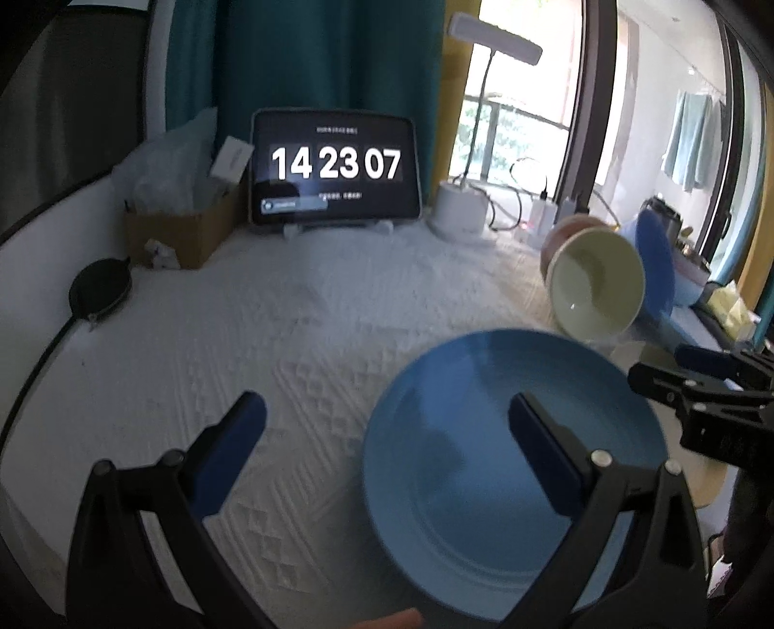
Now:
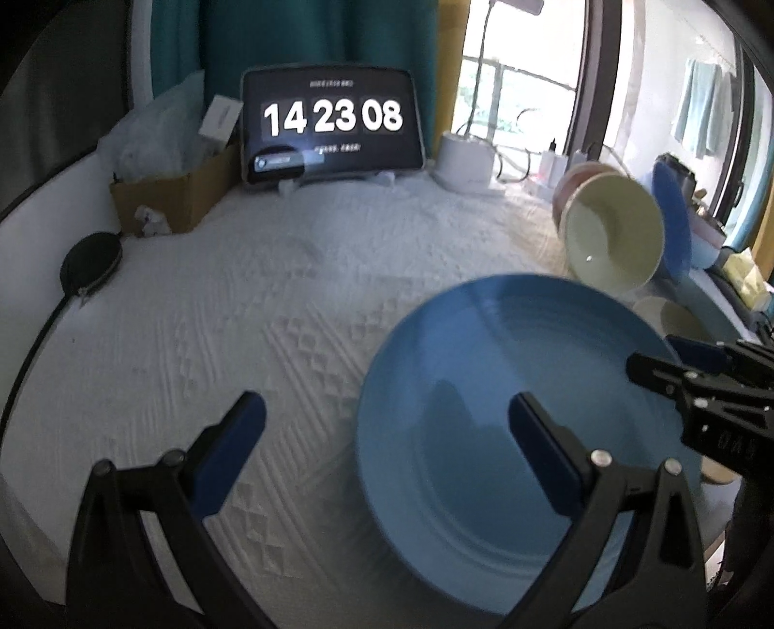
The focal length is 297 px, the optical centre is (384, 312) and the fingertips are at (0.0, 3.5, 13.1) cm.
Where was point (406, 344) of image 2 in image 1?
[407, 388]
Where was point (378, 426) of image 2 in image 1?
[381, 460]
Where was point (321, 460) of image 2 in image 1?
[330, 491]
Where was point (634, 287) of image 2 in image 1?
[616, 332]
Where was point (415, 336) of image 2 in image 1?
[416, 381]
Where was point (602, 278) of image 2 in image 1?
[584, 326]
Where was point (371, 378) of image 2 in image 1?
[374, 419]
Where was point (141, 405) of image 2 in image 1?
[156, 437]
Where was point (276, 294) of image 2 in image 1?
[285, 339]
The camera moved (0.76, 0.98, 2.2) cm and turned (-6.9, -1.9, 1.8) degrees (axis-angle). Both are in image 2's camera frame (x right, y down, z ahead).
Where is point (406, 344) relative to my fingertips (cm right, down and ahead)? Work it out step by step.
Same point in image 1: (407, 388)
Lens distortion: too large to triangulate
Estimated depth ≈ 15.3 cm
Right of the camera = (x - centre x) × depth / focal length = (406 - 384) × 15.3 / 297 = 1.1 cm
Down from the camera = (y - centre y) × depth / focal length = (344 - 312) × 15.3 / 297 = 1.6 cm
From the fingertips = (right, down, depth) - fingertips = (1.1, 1.6, 15.3) - (0.0, 3.5, 13.1) = (1.1, -1.9, 2.2) cm
Between the fingers? no
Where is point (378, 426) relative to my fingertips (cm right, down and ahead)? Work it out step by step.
Same point in image 1: (381, 460)
Lens distortion: small
Without the rotation = (381, 460) rotated by (6.9, 1.9, -1.8) degrees = (395, 418)
Parallax in x = 395 - 378 = 17 px
Pixels from centre = 395 - 384 = 11 px
Depth = (focal length × move right - pixels from centre × move ahead) / parallax = (297 × 0.76 - 11 × 2.2) / 17 = (225.72 - 24.2) / 17 = 201.52 / 17 = 11.9 cm
Right of the camera ≈ -0.3 cm
Down from the camera ≈ 4.8 cm
From the fingertips = (right, down, depth) - fingertips = (-0.3, 4.8, 11.9) - (0.0, 3.5, 13.1) = (-0.3, 1.3, -1.2) cm
Between the fingers? yes
